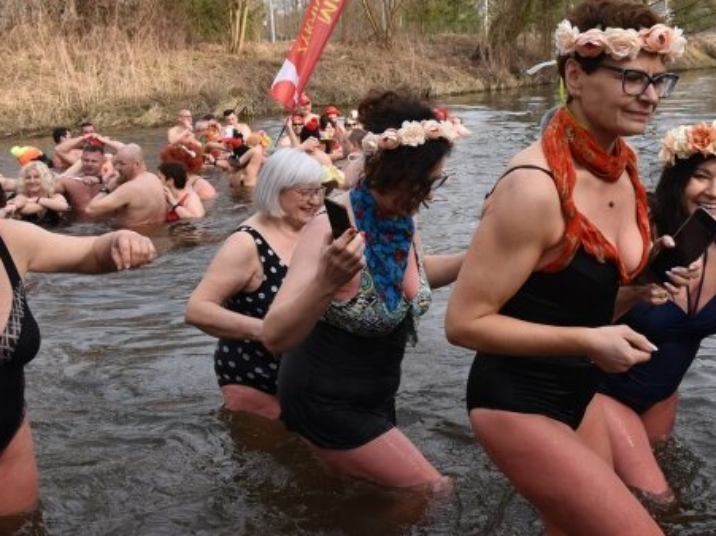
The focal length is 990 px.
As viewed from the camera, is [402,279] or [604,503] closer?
[604,503]

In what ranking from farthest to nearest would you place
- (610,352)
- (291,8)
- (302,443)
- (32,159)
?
(291,8) > (32,159) > (302,443) > (610,352)

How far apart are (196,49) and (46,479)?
29.2 metres

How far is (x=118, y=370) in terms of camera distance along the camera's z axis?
6825 millimetres

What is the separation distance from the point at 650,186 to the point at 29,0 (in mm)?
20733

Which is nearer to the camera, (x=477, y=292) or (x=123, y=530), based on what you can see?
(x=477, y=292)

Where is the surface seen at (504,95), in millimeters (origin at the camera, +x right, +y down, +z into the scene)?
(5077, -5997, 34012)

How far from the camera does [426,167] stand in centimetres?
372

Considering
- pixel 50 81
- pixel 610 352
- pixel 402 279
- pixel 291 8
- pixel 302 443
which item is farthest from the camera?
pixel 291 8

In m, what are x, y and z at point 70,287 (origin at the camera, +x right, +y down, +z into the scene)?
(-2.63, 0.18, 9.40)

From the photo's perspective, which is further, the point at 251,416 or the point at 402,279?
the point at 251,416

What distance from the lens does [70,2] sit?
29084 mm

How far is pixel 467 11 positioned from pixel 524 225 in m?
45.7

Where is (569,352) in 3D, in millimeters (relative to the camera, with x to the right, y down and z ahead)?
(592, 239, 2730)

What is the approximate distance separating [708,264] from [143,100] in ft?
76.5

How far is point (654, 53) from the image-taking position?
2.79 m

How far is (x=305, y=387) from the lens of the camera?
4.06 metres

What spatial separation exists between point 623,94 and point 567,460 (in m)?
1.08

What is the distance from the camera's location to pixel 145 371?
6762mm

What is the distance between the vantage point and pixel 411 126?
3619 mm

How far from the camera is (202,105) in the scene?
2752 cm

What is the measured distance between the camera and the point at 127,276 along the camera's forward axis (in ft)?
31.8

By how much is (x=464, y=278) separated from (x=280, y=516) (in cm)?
211
